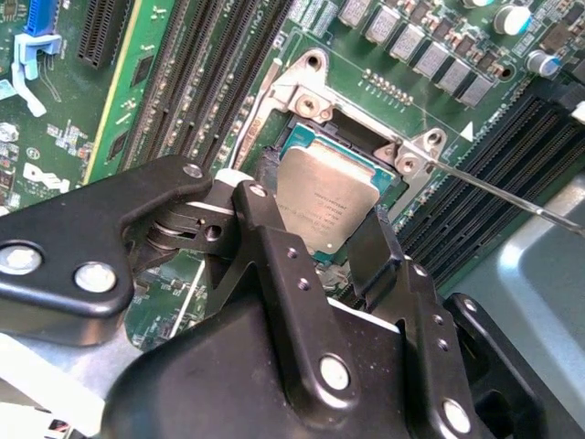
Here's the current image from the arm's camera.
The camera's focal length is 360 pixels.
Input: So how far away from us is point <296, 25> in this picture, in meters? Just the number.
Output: 0.121
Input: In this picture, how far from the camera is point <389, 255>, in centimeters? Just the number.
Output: 12.2
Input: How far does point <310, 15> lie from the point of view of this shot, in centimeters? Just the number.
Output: 11.9
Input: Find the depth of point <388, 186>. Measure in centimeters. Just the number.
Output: 14.9
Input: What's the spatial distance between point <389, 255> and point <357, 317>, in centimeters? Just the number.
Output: 3.9
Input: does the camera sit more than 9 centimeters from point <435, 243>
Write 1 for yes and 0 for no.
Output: 1
